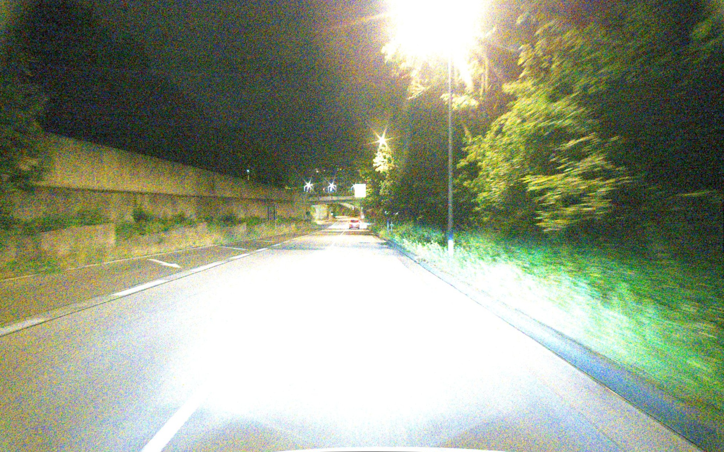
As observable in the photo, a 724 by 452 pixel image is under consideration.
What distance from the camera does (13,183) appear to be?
59.3 feet

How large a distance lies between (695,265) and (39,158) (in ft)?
59.0

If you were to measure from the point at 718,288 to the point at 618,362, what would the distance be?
7.53 ft

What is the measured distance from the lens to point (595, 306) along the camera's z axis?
26.2 feet

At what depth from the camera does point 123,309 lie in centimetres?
1035

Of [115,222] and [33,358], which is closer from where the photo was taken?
[33,358]

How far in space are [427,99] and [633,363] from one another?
23829 millimetres

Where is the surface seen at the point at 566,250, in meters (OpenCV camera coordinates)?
(4.42, 0.60, 13.55)

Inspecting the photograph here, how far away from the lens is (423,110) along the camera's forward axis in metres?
30.1

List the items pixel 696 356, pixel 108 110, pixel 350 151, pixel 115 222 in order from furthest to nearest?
pixel 350 151 > pixel 108 110 > pixel 115 222 > pixel 696 356

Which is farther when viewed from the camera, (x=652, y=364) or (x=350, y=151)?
(x=350, y=151)

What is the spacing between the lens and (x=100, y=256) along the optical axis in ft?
68.0

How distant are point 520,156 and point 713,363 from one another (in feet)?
37.4

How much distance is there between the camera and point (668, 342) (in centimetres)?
570

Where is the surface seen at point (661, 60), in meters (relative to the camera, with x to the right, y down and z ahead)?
(4.75, -2.50, 9.86)

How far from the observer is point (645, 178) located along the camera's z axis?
10.6 meters

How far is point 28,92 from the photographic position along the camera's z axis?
700 inches

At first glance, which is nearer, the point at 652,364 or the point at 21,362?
the point at 652,364

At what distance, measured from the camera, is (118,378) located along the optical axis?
5.98 metres

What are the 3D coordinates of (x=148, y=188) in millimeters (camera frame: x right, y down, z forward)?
(-12358, -1825, 34182)

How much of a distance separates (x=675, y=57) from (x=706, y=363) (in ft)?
22.8

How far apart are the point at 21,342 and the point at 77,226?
14856 millimetres

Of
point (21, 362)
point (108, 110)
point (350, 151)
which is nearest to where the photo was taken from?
point (21, 362)
